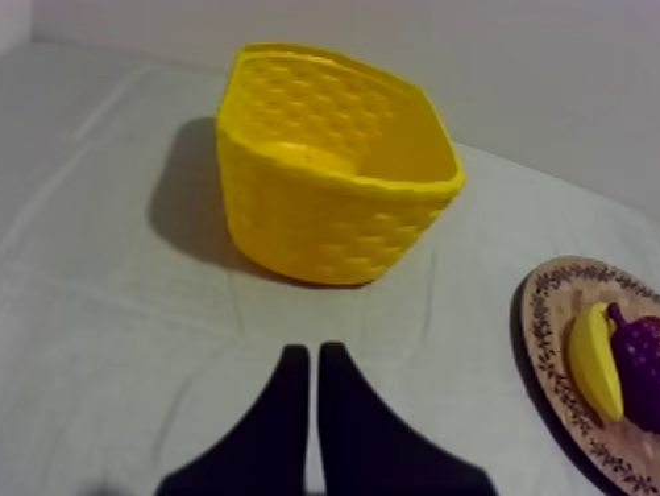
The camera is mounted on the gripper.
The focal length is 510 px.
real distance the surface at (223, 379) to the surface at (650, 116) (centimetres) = 71.1
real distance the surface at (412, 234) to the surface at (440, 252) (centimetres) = 12.7
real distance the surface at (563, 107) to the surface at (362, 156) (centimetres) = 33.3
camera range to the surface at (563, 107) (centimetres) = 65.4
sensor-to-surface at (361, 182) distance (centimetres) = 32.4
